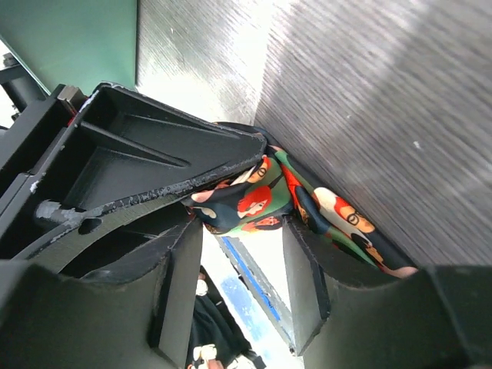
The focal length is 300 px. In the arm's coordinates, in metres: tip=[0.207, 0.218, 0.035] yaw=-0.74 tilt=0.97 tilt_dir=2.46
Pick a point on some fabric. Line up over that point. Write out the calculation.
Fabric: at (248, 203)
Spot straight below the gripper: (241, 220)
Gap right in the image ≈ 0.005 m
Gap up in the image ≈ 0.022 m
Image right, in the arm's axes = (cos(yaw), sin(yaw)) = (cos(-0.74), sin(-0.74)) = (0.738, -0.674)
Image up, in the arm's axes = (-sin(yaw), cos(yaw)) = (0.674, 0.738)
Move = gap right × image right + gap up × image up = 0.005 × (0.738, -0.674) + 0.022 × (0.674, 0.738) = (0.019, 0.013) m
New position = tip + move = (0.207, 0.218) + (0.019, 0.013) = (0.226, 0.231) m
Distance to move = √(0.019² + 0.013²) = 0.023 m
Lined up already (within 0.02 m)? 0.023 ≥ 0.02, so no
